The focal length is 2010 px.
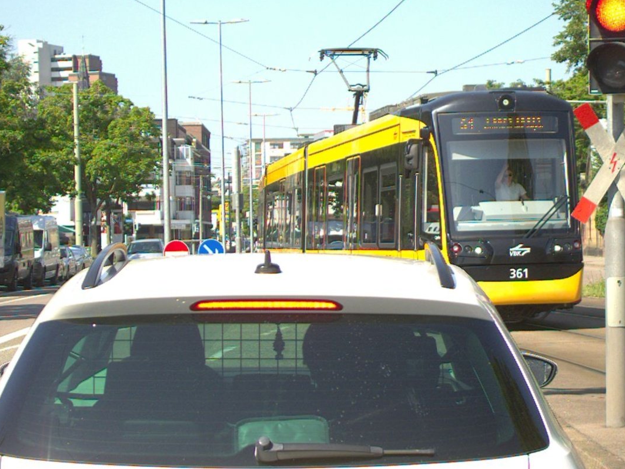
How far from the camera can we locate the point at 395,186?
108ft

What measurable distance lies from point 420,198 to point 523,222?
2.14 m

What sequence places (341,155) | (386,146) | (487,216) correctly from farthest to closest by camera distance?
(341,155) → (386,146) → (487,216)

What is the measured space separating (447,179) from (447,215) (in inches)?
33.9

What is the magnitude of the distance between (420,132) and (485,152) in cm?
102

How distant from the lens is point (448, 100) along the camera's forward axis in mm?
29927

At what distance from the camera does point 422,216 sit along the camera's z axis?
30.4m

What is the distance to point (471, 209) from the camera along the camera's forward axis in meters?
29.5

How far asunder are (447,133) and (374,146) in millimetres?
4313

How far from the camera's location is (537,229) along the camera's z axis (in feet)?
96.9

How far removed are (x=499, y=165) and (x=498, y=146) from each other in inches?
31.3

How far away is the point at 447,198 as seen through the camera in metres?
29.7

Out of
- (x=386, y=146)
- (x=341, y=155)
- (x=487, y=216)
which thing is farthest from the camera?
(x=341, y=155)

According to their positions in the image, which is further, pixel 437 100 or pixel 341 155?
pixel 341 155

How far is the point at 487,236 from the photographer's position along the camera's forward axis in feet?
96.8

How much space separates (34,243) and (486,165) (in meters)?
37.9

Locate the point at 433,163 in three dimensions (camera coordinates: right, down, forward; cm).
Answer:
(178, -103, 2955)

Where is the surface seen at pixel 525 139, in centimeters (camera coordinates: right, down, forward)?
(317, -139, 2992)

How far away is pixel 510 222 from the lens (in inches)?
1138

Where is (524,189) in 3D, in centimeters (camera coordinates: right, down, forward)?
(315, -66, 2990)

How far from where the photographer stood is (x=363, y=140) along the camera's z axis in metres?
35.6

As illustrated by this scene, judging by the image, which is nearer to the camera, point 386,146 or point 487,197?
point 487,197
